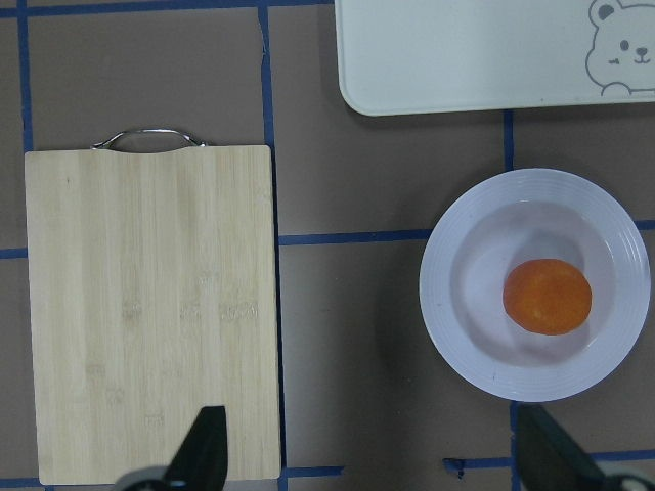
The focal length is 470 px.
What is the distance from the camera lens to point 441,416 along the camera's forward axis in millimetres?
490

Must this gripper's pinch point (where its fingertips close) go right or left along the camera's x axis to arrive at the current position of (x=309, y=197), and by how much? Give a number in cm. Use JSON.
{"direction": "left", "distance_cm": 3.3}

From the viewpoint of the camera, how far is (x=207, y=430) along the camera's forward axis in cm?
13.1

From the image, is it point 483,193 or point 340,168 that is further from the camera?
point 340,168

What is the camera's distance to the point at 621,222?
454 mm

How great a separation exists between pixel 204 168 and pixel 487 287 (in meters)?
0.308

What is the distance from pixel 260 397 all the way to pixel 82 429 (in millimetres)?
182

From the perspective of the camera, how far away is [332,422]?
19.25 inches

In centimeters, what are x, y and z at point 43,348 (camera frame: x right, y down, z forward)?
(-28.6, 10.1, 47.3)

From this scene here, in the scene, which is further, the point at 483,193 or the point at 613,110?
the point at 613,110

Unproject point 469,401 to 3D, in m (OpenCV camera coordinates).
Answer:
(0.144, 0.159, 0.490)

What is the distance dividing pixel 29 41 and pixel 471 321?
0.524 metres

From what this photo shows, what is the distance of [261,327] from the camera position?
47.6 cm

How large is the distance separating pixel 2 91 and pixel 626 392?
27.91 inches

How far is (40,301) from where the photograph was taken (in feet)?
1.547

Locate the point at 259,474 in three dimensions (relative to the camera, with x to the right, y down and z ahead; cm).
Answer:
(-7.1, 22.8, 47.7)

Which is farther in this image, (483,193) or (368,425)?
(368,425)

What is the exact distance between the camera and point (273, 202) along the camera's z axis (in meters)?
0.482

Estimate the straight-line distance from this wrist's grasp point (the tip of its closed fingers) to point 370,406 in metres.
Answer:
0.347

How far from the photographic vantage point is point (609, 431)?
19.38 inches

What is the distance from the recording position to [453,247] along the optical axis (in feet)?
1.502

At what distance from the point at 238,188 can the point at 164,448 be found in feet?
0.892

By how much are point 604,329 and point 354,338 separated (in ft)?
0.805

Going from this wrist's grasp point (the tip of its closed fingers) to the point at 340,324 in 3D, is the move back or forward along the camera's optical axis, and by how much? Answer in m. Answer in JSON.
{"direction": "forward", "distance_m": 0.327}

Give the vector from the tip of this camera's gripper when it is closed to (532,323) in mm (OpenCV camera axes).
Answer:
(168, 11, 262)
